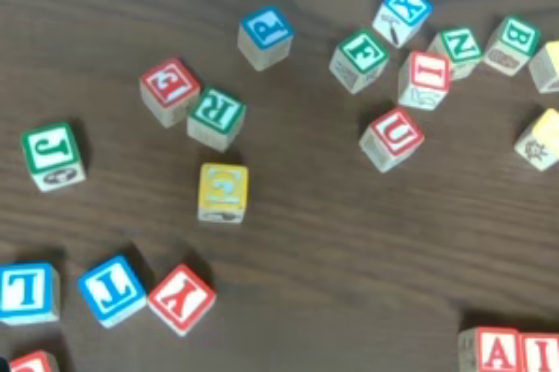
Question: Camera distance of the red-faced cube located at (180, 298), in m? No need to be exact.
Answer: I'd say 0.36 meters.

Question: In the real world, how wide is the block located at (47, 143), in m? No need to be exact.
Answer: About 0.03 meters, judging by the image.

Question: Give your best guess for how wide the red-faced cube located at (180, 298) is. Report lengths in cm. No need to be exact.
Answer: The red-faced cube located at (180, 298): about 3 centimeters.

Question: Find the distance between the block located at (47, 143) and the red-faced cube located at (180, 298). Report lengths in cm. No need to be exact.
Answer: Around 13 centimeters, point to point.

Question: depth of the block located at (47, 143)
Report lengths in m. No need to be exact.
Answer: It's roughly 0.38 meters from the lens.

